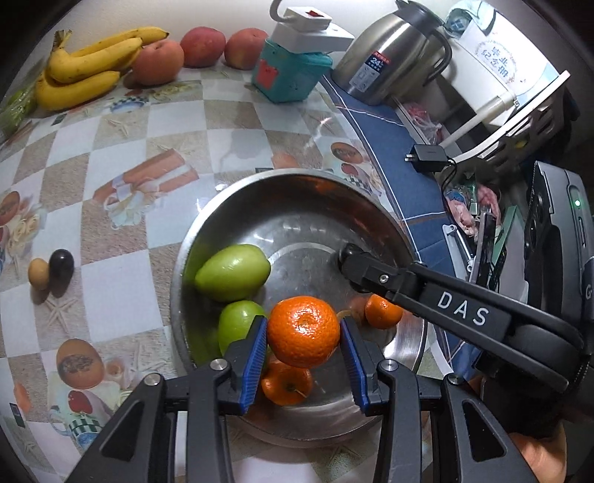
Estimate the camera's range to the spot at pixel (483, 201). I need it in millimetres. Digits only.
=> 434
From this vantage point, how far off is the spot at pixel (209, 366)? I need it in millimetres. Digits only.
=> 72
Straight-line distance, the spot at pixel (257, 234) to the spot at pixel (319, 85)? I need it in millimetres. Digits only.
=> 334
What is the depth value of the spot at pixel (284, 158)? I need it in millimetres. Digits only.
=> 230
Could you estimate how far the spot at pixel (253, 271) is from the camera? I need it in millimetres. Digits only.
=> 150
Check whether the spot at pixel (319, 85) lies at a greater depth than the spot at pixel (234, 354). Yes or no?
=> yes
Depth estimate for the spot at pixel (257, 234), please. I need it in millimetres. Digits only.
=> 193
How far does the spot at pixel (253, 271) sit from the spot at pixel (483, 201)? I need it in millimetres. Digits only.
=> 597
